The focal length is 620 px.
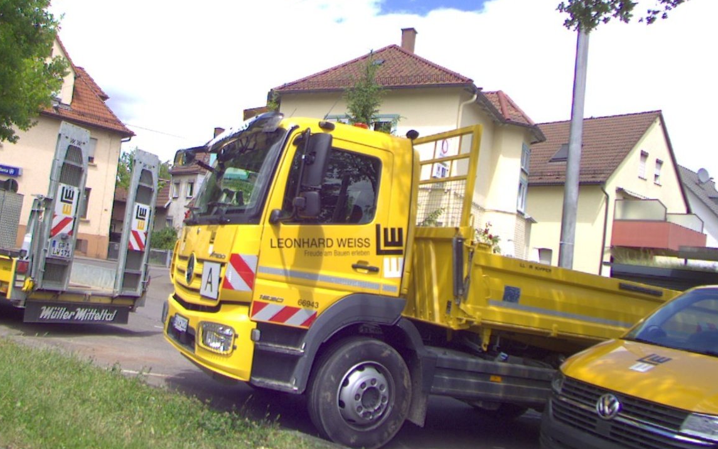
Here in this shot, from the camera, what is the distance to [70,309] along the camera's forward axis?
842 cm

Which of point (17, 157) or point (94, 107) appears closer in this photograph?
point (17, 157)

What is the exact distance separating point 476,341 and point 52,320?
5808mm

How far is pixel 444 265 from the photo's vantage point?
20.4 feet

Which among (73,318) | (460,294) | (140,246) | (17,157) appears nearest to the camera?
(460,294)

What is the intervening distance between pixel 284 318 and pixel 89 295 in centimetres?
496

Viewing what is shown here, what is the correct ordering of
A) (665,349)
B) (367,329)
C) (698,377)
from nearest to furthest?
(698,377) → (665,349) → (367,329)

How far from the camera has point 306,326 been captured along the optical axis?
16.7ft

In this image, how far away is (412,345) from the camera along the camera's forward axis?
5.83 m

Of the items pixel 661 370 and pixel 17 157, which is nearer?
pixel 661 370

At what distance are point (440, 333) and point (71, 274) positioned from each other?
5116 millimetres

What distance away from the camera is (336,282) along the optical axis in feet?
17.1

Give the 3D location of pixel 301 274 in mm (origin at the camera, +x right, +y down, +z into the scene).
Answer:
(-481, 398, 5048)

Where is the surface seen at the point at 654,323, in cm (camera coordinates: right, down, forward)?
(254, 83, 576)

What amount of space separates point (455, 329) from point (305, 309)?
5.13 feet

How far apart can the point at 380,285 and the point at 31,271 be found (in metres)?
4.99

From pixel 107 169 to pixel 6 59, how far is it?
2567cm

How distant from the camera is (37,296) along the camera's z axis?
25.8 feet

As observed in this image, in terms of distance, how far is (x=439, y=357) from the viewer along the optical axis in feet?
18.6

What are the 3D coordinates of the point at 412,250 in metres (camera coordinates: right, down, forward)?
(0.46, 0.23, 5.70)

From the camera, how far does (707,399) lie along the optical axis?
13.5 ft

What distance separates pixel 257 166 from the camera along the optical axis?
23.2 feet

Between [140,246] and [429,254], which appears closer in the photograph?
[429,254]
